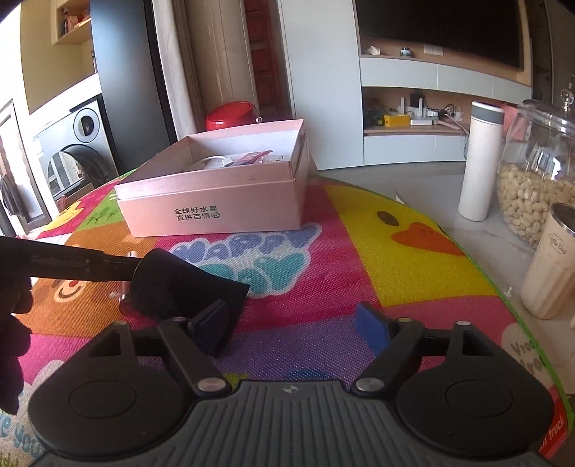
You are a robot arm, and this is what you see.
Give me the range from the camera to the surface at [347, 252]. Tell me briefly.
=> It's 22 cm away.
How far would I have to move to get from the surface at [347, 252] to the surface at [334, 194] in a straight line? Tell me briefly.
=> I'd say 11 cm.
What depth does the camera see the surface at [512, 155] at? Tell me briefly.
=> Estimated at 36 cm.
does the camera sit more than 80 cm from the surface at [334, 194]
Answer yes or no.
=> no
camera to the surface at [223, 37] distance pls
Tell me briefly.
=> The surface at [223, 37] sits about 116 cm away.
The surface at [428, 197] — depth? Tell me briefly.
=> The camera is 55 cm from the surface at [428, 197].
From where this photo was taken, how far away is the surface at [106, 102]? Tell me briefly.
=> Maybe 102 cm.
The surface at [284, 268] to the surface at [223, 37], how far? Tell me briefly.
=> Roughly 157 cm.
